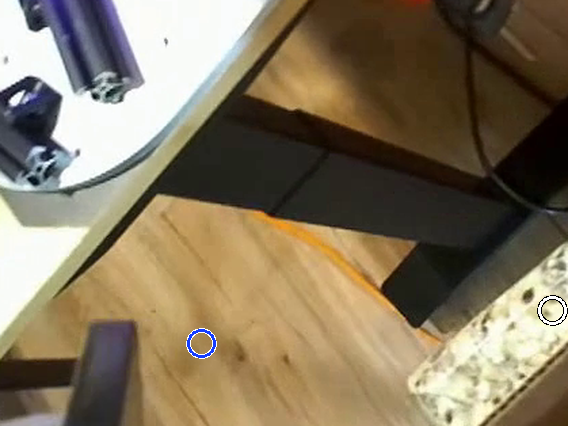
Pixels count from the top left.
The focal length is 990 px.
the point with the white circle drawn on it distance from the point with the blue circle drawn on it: 1.5m.
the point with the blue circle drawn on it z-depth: 1.7m.
